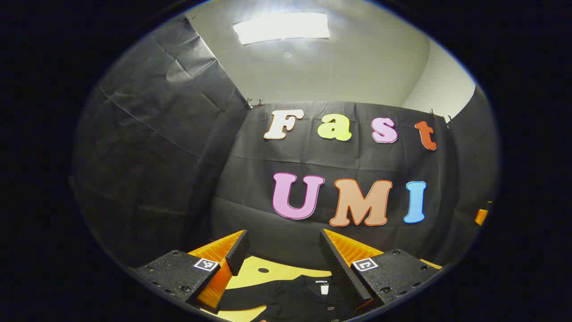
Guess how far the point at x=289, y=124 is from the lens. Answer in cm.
~105.1 centimeters
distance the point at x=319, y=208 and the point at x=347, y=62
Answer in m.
~2.098 meters
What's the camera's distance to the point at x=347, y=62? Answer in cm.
~136.6 centimeters
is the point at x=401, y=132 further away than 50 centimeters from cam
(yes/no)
yes
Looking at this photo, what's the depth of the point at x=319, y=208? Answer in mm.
~710 millimeters
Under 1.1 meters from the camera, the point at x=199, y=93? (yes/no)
yes
